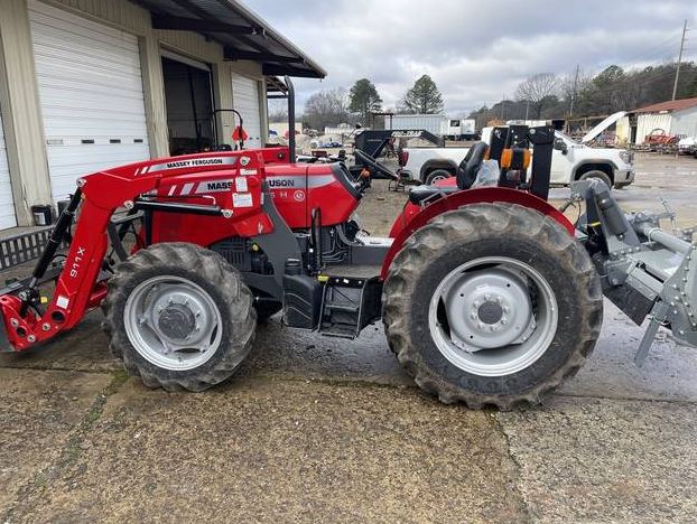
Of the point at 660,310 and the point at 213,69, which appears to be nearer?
the point at 660,310

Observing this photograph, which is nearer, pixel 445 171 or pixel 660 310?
pixel 660 310

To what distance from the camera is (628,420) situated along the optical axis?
9.93 ft

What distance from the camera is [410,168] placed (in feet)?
48.5

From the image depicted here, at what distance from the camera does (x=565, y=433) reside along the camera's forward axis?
9.48 feet

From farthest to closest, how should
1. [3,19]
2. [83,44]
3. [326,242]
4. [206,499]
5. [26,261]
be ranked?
[83,44] > [3,19] > [26,261] > [326,242] > [206,499]

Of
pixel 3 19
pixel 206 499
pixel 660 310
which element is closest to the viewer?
pixel 206 499

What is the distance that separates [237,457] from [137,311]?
1180mm

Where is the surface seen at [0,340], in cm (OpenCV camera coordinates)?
(-225, 51, 354)

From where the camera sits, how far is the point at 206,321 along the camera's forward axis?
3.31 metres

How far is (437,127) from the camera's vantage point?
45.2 meters

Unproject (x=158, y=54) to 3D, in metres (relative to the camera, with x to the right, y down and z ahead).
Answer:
(-3.94, -4.31, 11.36)

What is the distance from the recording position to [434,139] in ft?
32.8

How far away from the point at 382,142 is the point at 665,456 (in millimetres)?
3045

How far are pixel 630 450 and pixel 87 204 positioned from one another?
3.34 meters

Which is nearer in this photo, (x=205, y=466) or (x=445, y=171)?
(x=205, y=466)

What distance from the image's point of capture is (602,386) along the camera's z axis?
3451 millimetres

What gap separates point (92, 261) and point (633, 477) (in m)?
3.21

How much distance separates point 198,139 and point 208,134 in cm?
48

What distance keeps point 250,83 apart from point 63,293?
54.0ft

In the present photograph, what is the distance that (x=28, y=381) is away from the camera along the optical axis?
3.57 metres

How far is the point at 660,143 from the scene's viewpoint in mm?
43344

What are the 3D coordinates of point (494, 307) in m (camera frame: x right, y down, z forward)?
(0.82, 0.25, 3.07)
